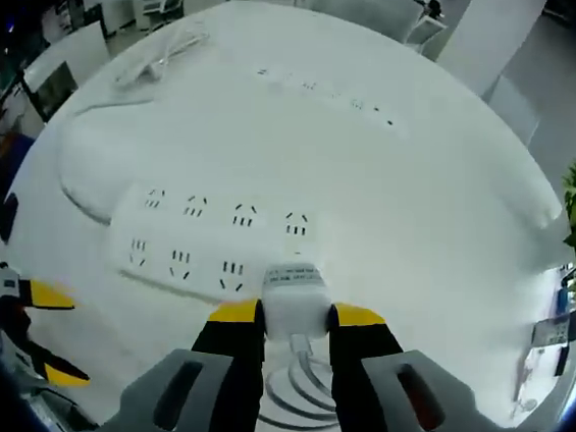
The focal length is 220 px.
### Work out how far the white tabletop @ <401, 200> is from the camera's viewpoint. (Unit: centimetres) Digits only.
23.4

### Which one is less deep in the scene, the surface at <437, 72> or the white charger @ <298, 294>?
white charger @ <298, 294>

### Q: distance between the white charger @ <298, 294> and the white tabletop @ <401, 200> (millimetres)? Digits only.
194

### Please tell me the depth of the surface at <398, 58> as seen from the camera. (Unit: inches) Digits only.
17.0

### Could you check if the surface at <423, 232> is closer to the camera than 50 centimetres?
Yes.

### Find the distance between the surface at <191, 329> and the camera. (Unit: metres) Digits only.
0.157

